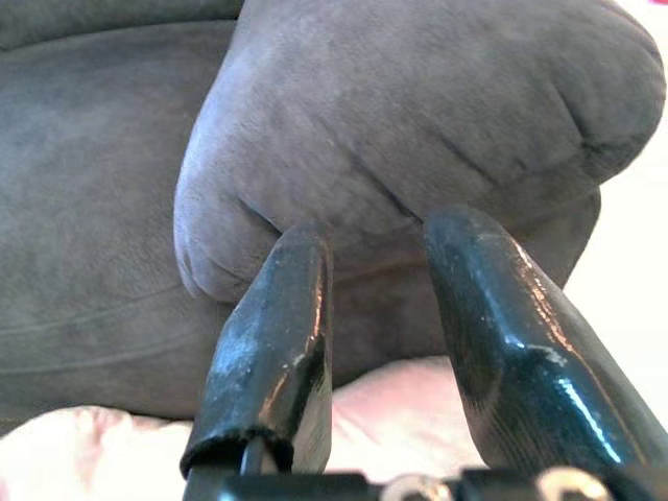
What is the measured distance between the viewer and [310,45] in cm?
20.2

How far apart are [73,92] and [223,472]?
47.7 centimetres

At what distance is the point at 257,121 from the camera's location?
199mm

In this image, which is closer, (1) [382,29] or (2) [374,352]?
(1) [382,29]

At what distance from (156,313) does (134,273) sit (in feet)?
0.11

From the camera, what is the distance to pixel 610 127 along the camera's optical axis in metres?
0.17

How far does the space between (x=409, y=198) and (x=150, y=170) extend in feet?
0.80

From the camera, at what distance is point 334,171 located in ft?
0.59

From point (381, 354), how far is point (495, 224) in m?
0.28

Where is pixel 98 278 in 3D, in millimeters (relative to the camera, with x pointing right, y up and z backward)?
(-172, -28, -303)

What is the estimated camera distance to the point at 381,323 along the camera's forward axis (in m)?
0.32

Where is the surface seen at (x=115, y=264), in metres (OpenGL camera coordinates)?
(-0.160, -0.018, -0.303)

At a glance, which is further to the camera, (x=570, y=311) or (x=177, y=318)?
(x=177, y=318)

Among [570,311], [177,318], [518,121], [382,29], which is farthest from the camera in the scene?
[177,318]

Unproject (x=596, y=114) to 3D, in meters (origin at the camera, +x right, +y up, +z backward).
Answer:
(0.104, 0.050, -0.166)

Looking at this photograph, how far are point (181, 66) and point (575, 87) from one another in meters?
0.42

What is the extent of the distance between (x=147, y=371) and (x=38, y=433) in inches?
4.59

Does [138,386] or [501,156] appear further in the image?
[138,386]

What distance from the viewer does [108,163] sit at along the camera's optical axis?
0.35 metres

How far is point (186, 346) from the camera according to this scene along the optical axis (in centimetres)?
29.6

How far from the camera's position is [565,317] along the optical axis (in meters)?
0.06

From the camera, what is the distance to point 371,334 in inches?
12.81

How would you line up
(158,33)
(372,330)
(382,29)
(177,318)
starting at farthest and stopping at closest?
1. (158,33)
2. (372,330)
3. (177,318)
4. (382,29)
